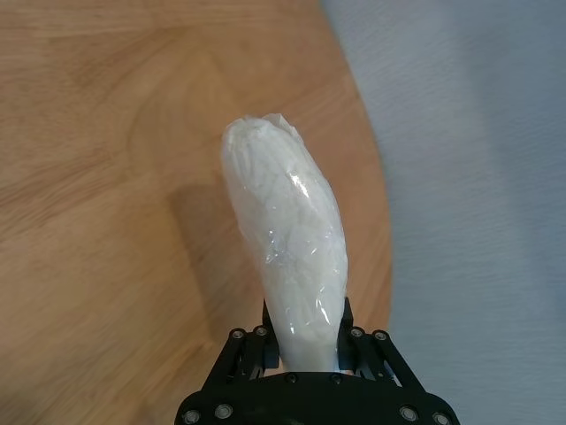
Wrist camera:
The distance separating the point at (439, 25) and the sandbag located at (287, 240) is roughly 36.4 centimetres.
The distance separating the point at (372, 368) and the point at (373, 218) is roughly 26.3 centimetres.
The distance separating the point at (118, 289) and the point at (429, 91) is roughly 38.1 centimetres.
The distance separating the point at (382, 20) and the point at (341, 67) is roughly 6.9 centimetres.
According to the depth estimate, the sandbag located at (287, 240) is 13.3 centimetres from the camera.
